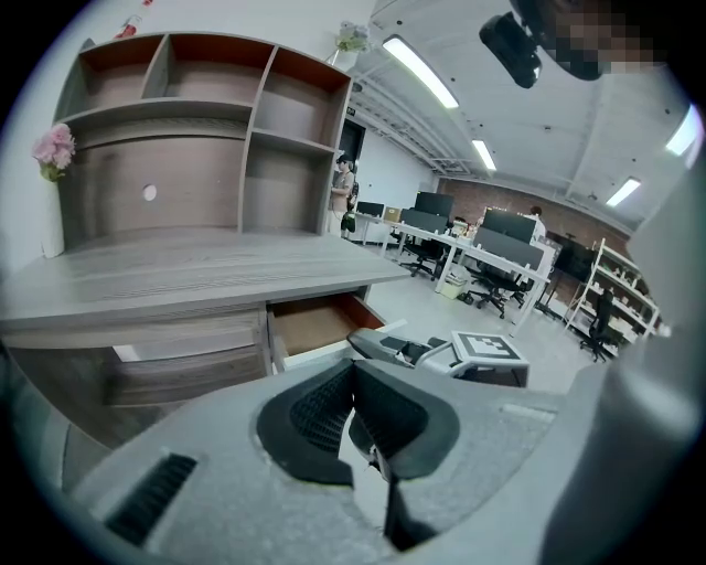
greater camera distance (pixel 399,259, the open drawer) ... pixel 399,259
